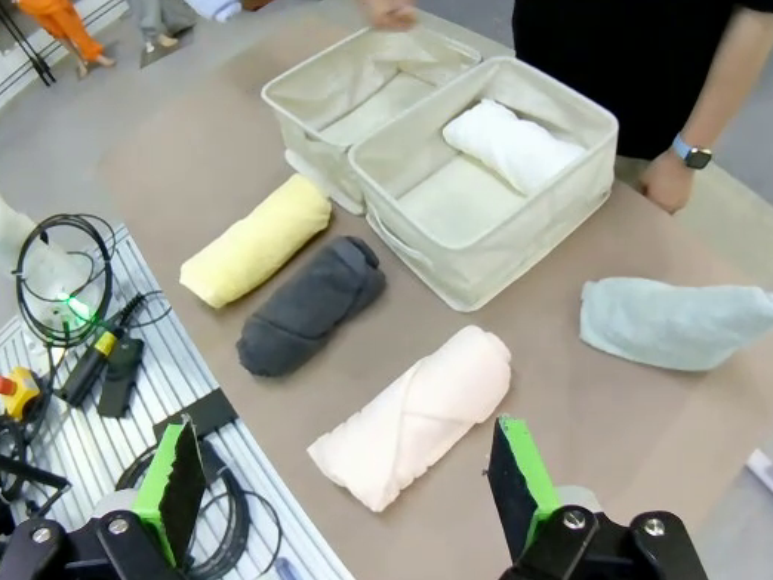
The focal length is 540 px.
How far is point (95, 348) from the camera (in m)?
0.918
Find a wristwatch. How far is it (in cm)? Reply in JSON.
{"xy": [695, 159], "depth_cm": 64.5}
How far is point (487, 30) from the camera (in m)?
2.373
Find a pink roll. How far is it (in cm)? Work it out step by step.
Position in the image: (388, 444)
Opposite edges: (339, 484), (502, 342)
Span in the image = sqrt((502 - 339)**2 + (484 - 342)**2) = 216 px
Real span ~ 21.9 cm
Depth = focal length * real span / span in the image = 540 * 21.9 / 216 = 54.8 cm
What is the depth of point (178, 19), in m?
3.190
